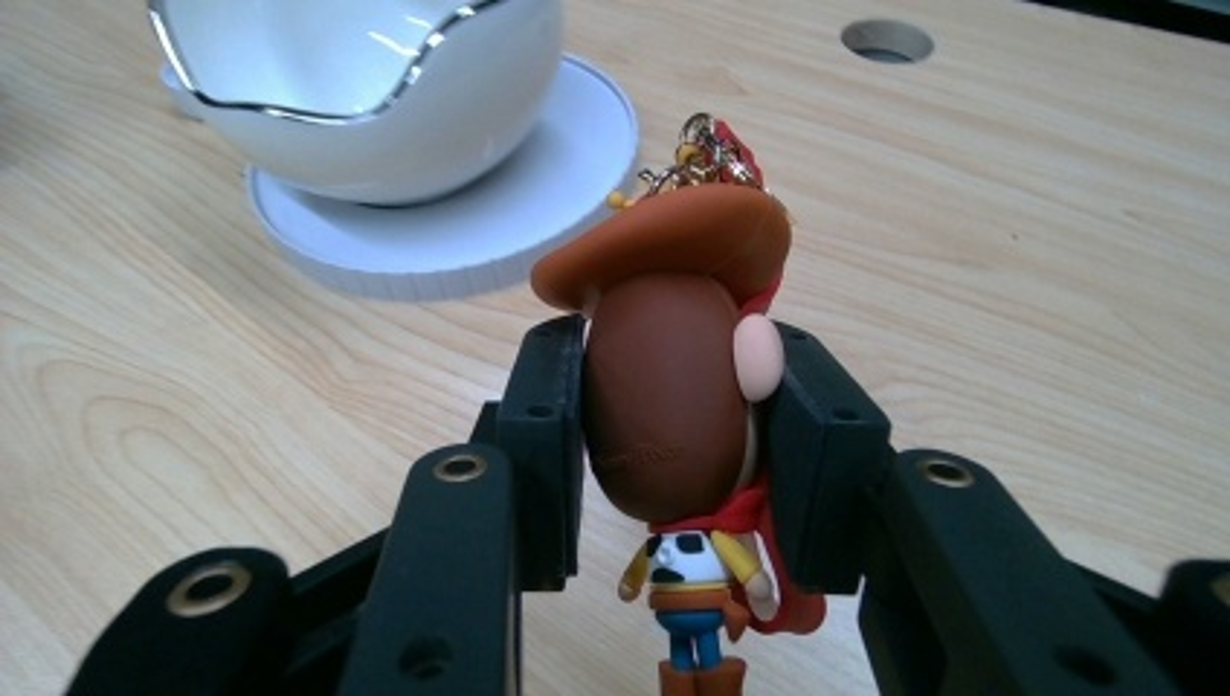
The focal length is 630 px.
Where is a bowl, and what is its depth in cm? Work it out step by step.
Location: (381, 126)
Edges: (198, 102), (541, 102)
Size in the image = 541 - 198 = 343 px
Physical size ≈ 10.9 cm
Depth = focal length * physical size / size in the image = 630 * 10.9 / 343 = 20.0 cm
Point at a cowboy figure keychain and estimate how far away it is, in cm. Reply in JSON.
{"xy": [668, 274], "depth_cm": 9.6}
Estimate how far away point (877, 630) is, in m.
0.071
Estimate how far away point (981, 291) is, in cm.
23.4
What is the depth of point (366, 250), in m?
0.235
